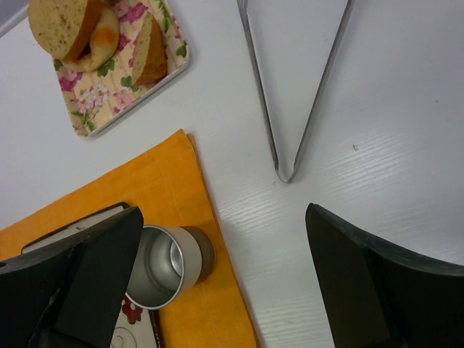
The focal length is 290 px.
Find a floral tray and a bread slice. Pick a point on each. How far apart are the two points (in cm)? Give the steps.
Floral tray: pixel (98, 96), depth ≈ 42.5 cm
Bread slice: pixel (150, 64), depth ≈ 34.9 cm
Difference across the image ≈ 10.0 cm
Depth difference = 42.5 - 34.9 = 7.6 cm
Straight-line distance = √(difference across the image² + depth difference²) = √(10.0² + 7.6²) = 12.6 cm
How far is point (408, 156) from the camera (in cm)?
27.2
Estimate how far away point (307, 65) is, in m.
0.32
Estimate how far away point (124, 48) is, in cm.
41.7
